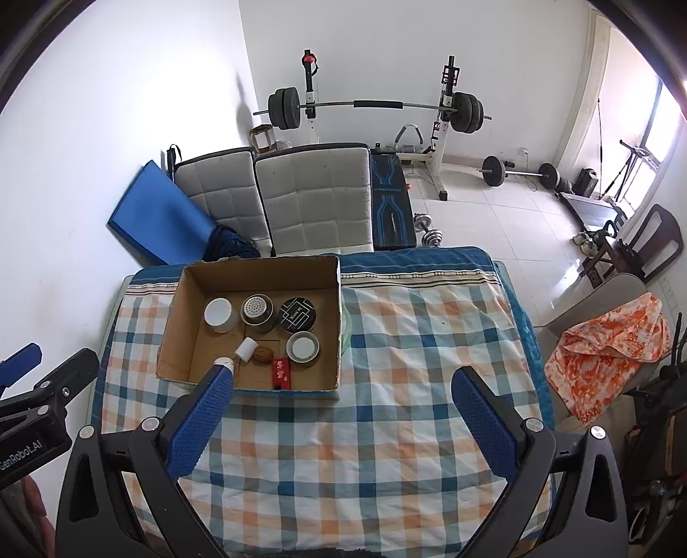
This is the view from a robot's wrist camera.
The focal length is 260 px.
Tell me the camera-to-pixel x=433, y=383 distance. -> The estimated depth of pixel x=433, y=383 from the camera is 18.3 inches.
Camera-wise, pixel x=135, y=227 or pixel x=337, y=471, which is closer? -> Of pixel x=135, y=227 and pixel x=337, y=471, the camera is closer to pixel x=337, y=471.
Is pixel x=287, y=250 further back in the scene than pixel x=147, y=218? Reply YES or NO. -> YES
